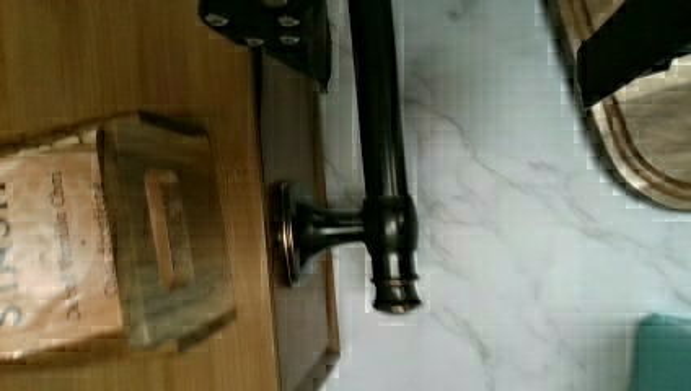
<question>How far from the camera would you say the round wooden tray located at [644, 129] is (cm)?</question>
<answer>28.6</answer>
